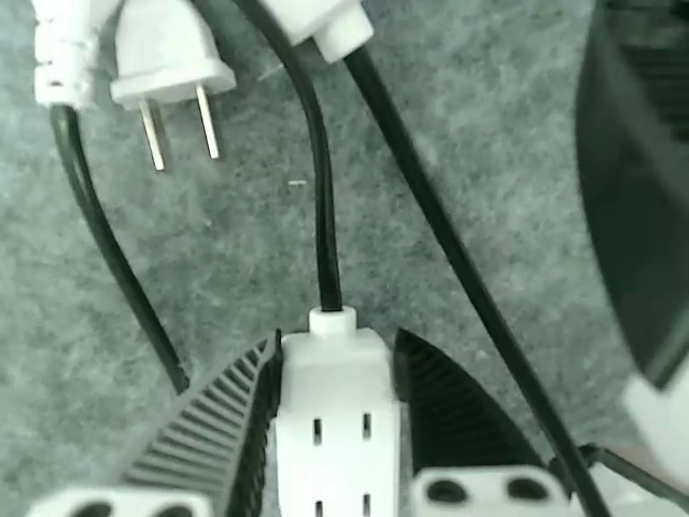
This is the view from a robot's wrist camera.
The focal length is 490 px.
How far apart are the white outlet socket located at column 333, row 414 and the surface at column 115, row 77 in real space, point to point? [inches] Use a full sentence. The direct distance between the white outlet socket located at column 333, row 414 and the surface at column 115, row 77 works out to 3.2 in.
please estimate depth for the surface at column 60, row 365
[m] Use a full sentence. The distance from the camera to the surface at column 60, row 365 is 0.115 m.
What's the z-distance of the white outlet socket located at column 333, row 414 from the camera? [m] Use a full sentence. In this image, the depth of the white outlet socket located at column 333, row 414 is roughly 0.101 m.
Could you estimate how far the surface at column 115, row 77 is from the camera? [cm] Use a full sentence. The camera is separated from the surface at column 115, row 77 by 9.7 cm.
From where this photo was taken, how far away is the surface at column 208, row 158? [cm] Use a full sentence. From the lens, the surface at column 208, row 158 is about 10.3 cm away.
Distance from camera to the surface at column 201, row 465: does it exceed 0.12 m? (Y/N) N.
